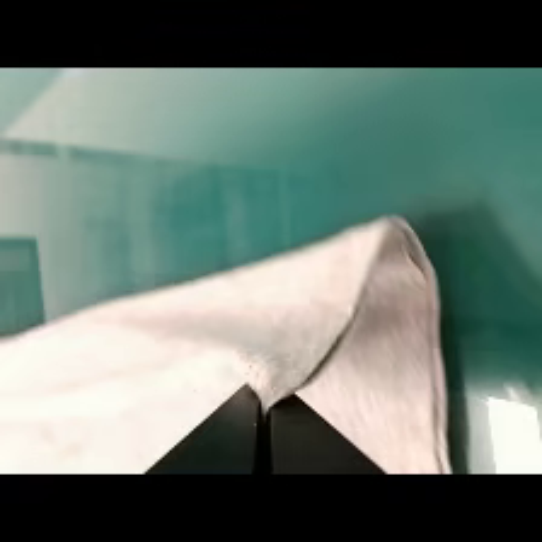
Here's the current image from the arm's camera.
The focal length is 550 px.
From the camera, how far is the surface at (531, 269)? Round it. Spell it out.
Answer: Nineteen centimetres.
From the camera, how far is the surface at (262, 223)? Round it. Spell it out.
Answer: Twenty-seven centimetres.
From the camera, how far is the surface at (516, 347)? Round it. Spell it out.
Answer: Nineteen centimetres.
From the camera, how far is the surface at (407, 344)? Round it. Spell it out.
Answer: Twenty-one centimetres.
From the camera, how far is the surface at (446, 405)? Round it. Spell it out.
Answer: Twenty-one centimetres.
